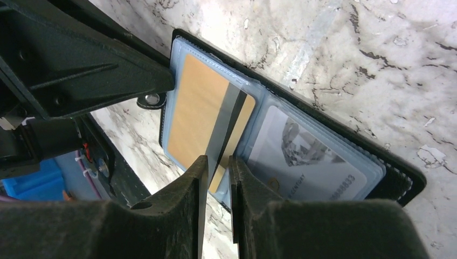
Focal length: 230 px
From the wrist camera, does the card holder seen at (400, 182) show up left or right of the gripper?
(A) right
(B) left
(A) right
